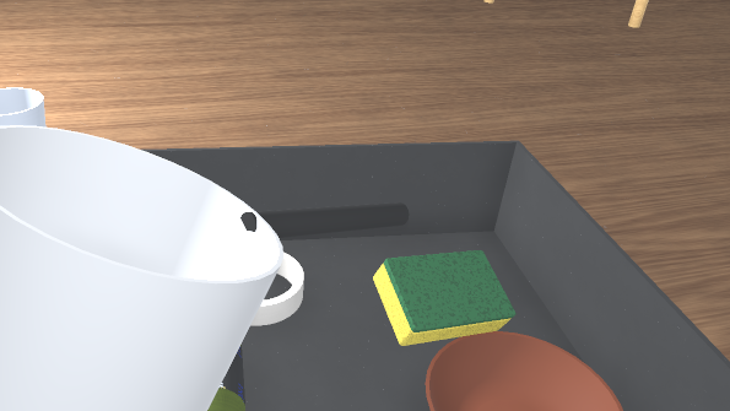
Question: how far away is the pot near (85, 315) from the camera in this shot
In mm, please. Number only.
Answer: 281

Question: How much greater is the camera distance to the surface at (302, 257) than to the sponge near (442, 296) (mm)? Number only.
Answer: 162

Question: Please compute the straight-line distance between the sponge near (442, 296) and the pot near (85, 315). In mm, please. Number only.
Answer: 291

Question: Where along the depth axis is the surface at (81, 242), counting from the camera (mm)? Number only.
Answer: 457

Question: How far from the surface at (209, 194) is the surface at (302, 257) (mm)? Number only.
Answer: 213

